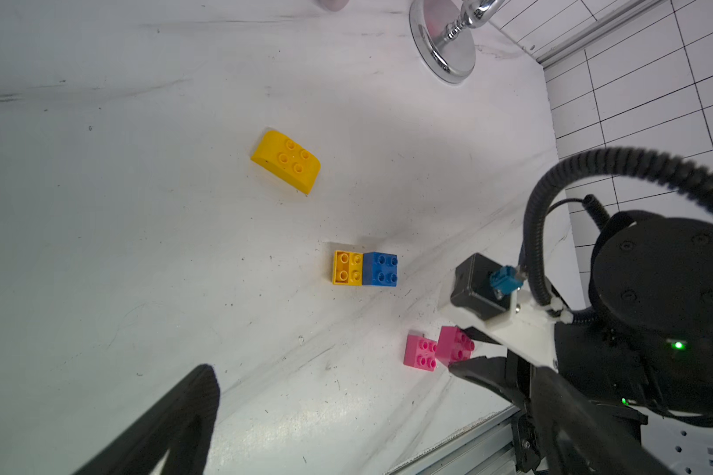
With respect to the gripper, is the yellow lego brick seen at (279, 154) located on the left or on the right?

left

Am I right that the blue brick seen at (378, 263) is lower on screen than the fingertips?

no

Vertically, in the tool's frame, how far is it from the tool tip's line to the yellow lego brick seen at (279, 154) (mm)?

up 9 mm

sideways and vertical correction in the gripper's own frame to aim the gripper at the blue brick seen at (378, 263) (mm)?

right 2 mm / down 90 mm

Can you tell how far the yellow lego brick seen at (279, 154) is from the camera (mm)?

roughly 278 mm

